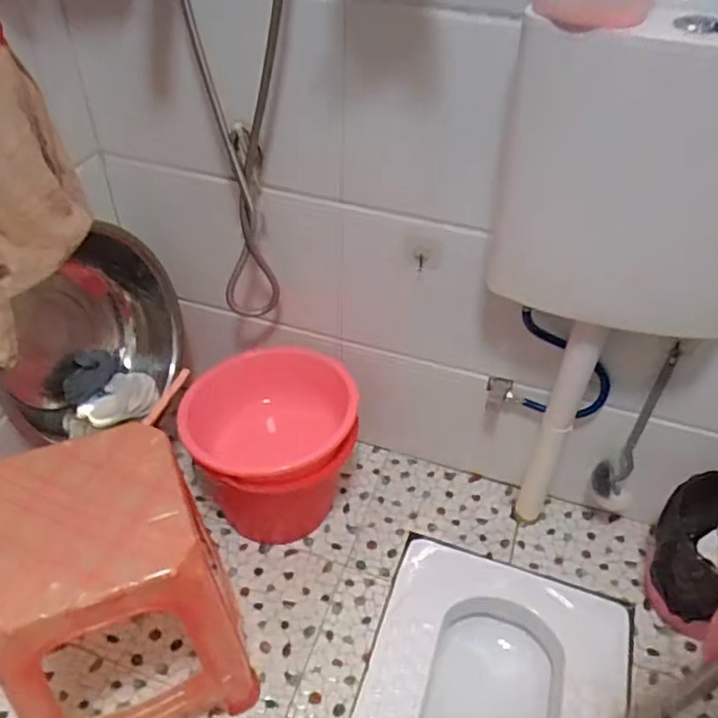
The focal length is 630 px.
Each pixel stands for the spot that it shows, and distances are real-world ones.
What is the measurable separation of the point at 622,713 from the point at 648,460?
42.6cm

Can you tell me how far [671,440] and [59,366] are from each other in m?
1.073

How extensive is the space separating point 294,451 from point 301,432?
44 mm

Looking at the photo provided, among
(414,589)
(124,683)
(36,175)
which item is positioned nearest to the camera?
(36,175)

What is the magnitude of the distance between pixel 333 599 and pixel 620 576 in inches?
22.05

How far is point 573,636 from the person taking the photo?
3.633ft

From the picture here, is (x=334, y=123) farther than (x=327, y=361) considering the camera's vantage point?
No

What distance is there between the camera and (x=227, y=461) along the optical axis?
1.220 m

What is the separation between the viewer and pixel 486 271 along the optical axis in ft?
3.678

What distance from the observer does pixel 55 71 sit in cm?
99.4

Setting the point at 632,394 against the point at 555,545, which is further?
the point at 555,545

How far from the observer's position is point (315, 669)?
106.6 cm

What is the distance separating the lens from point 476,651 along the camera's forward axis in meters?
1.210

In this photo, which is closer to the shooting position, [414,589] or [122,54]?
[122,54]

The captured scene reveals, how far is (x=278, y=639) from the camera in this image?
1.095 meters

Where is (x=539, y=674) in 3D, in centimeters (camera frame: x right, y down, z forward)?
(35.3, 61.6, 122.5)

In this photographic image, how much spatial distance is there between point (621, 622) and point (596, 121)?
873 millimetres

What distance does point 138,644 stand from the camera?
108.1 cm

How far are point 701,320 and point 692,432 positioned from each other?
0.293m

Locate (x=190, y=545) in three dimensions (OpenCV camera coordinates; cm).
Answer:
(-20.2, 22.4, 75.3)

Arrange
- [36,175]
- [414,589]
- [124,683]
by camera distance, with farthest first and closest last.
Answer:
1. [414,589]
2. [124,683]
3. [36,175]

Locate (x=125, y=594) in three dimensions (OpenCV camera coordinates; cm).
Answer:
(-26.5, 26.8, 71.4)

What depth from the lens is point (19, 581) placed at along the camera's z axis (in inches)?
27.39
